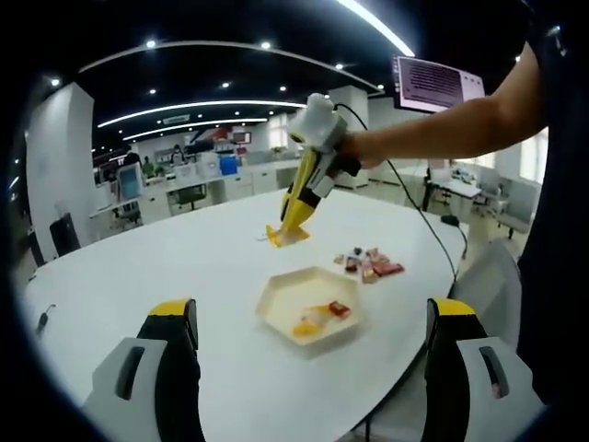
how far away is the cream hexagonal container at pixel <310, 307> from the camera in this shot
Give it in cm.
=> The cream hexagonal container at pixel <310, 307> sits about 37.0 centimetres away.
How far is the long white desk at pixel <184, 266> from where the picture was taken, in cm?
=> It's roughly 50.7 centimetres from the lens.
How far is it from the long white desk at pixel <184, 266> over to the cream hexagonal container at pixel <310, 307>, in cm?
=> It's about 41.7 centimetres.
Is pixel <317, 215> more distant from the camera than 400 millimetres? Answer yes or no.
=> yes
